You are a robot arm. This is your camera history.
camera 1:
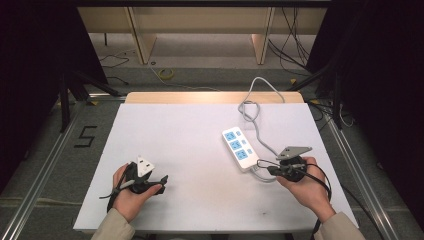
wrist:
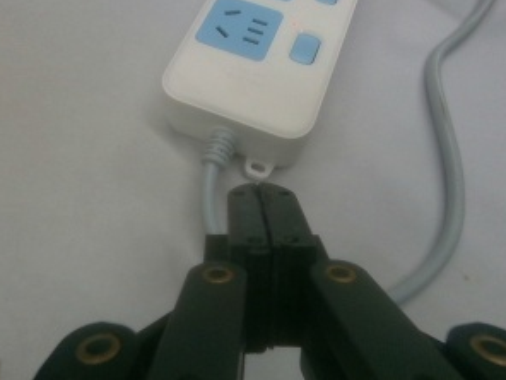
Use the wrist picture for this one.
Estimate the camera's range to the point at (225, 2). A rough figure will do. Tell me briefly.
Somewhere near 18 cm.
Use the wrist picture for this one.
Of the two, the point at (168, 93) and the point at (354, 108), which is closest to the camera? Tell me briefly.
The point at (168, 93), by the look of it.
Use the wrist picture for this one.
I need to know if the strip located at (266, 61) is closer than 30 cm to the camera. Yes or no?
yes
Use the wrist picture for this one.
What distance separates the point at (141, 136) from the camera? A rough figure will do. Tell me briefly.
Its depth is about 18 cm.
